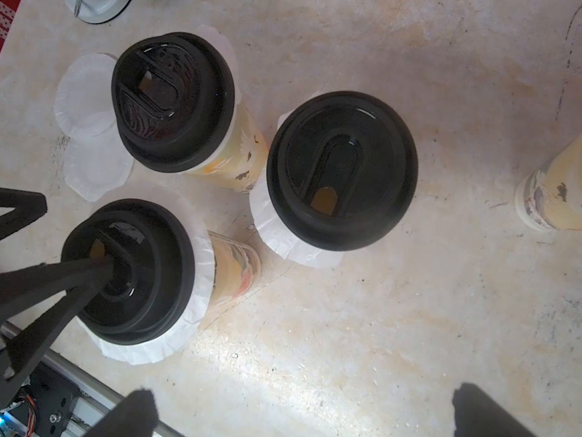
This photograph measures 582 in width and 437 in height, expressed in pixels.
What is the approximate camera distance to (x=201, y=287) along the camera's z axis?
0.21 meters

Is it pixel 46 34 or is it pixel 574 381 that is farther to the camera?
pixel 46 34

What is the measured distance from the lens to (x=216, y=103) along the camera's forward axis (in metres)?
0.21

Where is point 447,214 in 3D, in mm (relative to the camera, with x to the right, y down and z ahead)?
(169, -3, 338)

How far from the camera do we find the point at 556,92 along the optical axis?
1.082 feet

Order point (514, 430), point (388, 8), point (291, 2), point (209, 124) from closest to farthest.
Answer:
point (514, 430) → point (209, 124) → point (388, 8) → point (291, 2)

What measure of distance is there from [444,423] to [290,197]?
0.29m

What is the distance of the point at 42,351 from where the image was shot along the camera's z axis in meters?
0.16

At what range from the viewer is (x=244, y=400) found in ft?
1.19

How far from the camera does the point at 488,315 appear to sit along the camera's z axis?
31.5 centimetres

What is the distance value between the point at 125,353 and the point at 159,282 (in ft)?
0.20

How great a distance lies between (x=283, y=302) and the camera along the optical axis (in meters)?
0.37

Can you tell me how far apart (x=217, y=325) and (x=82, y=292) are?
0.720 feet

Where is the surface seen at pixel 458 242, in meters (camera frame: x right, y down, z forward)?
(0.177, 0.024, 0.331)

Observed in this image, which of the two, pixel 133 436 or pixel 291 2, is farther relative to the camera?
pixel 291 2

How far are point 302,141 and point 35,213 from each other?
0.603 feet

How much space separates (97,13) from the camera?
0.47 m

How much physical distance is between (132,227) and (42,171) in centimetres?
37.9

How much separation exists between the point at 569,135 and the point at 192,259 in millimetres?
382

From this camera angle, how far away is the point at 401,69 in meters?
0.37

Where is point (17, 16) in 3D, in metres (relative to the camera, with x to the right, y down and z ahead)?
(-0.431, -0.294, 0.526)

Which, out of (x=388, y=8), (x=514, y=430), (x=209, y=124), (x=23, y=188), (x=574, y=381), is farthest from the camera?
(x=23, y=188)

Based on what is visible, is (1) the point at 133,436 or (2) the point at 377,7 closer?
(1) the point at 133,436
